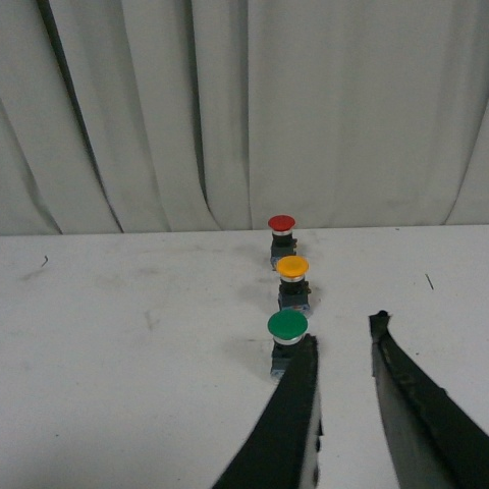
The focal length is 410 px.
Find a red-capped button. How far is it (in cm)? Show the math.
Location: (281, 223)
Edges: (268, 223), (294, 223)
Span in pixels = 294 - 268 = 26 px
Actual span ≈ 3.7 cm
Distance = focal length · actual span / span in pixels = 410 · 3.7 / 26 = 58.3 cm
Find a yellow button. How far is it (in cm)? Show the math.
Location: (292, 267)
Edges: (276, 266), (308, 266)
Span in pixels = 308 - 276 = 32 px
Actual span ≈ 3.7 cm
Distance = focal length · actual span / span in pixels = 410 · 3.7 / 32 = 47.4 cm
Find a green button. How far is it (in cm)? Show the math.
Location: (288, 323)
Edges: (268, 324), (307, 324)
Span in pixels = 307 - 268 = 39 px
Actual span ≈ 3.7 cm
Distance = focal length · actual span / span in pixels = 410 · 3.7 / 39 = 38.9 cm
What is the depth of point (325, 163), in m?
0.626
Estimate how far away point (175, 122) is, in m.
0.581
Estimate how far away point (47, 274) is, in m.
0.612
